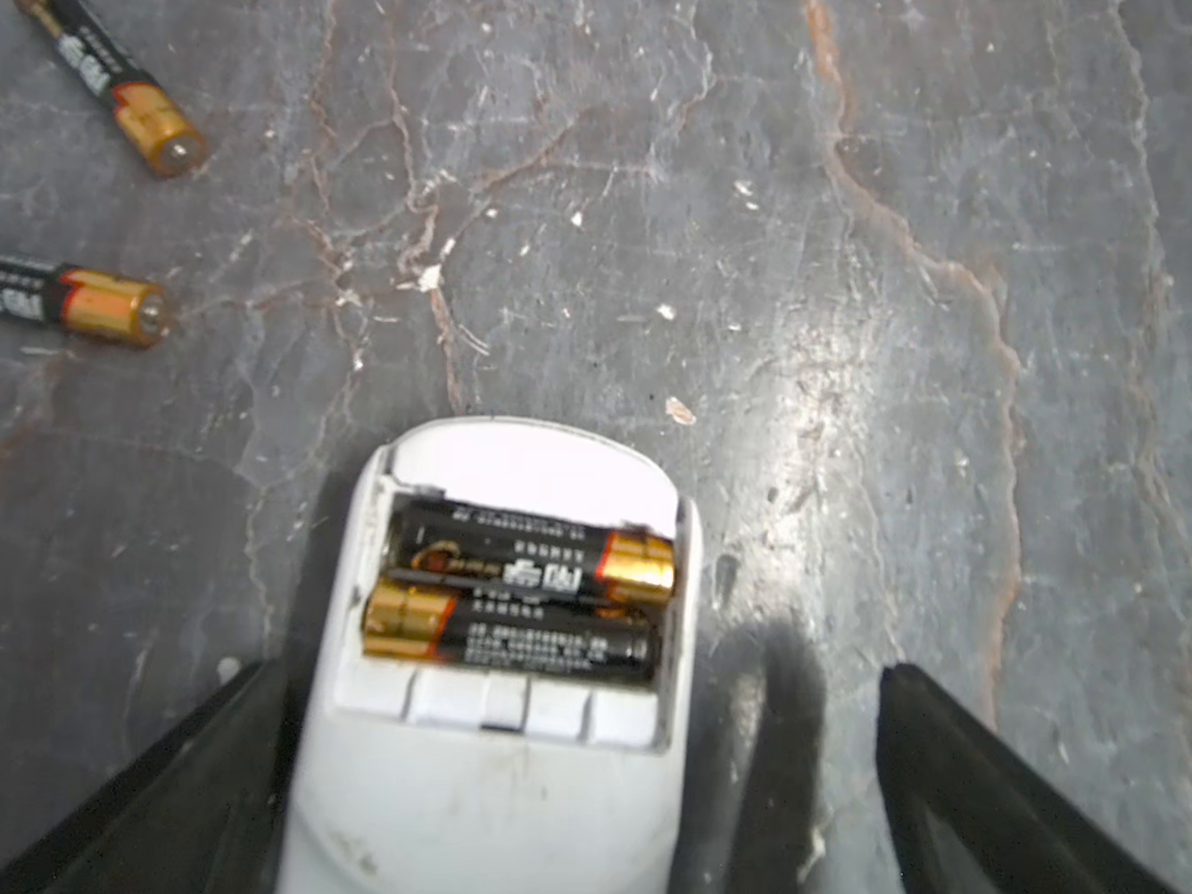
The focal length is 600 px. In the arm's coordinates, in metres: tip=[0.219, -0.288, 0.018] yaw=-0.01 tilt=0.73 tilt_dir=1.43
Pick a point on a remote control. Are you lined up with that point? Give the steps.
Remote control: pixel (490, 770)
Where the gripper would land if it went straight down: (573, 707)
Error right in the image ≈ -0.013 m
Error up in the image ≈ -0.005 m
Image right, in the arm's axes = (cos(yaw), sin(yaw)) = (cos(-0.01), sin(-0.01)) = (1.000, -0.010)
Image up, in the arm's axes = (-sin(yaw), cos(yaw)) = (0.010, 1.000)
Move = error right × image right + error up × image up = -0.013 × (1.000, -0.010) + (-0.005) × (0.010, 1.000) = (-0.013, -0.005) m
New position = tip + move = (0.219, -0.288) + (-0.013, -0.005) = (0.206, -0.293) m
Length of the move = √((-0.013)² + (-0.005)²) = 0.014 m
Lined up (within 0.02 m)? 0.014 < 0.02, so yes
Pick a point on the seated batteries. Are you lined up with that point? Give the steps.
Seated batteries: pixel (525, 567)
Where the gripper would land if it went straight down: (573, 707)
Error right in the image ≈ -0.008 m
Error up in the image ≈ 0.020 m
Image right, in the arm's axes = (cos(yaw), sin(yaw)) = (cos(-0.01), sin(-0.01)) = (1.000, -0.010)
Image up, in the arm's axes = (-sin(yaw), cos(yaw)) = (0.010, 1.000)
Move = error right × image right + error up × image up = -0.008 × (1.000, -0.010) + 0.020 × (0.010, 1.000) = (-0.008, 0.020) m
New position = tip + move = (0.219, -0.288) + (-0.008, 0.020) = (0.211, -0.268) m
Length of the move = √((-0.008)² + 0.020²) = 0.022 m
Lined up (within 0.02 m)? 0.022 ≥ 0.02, so no
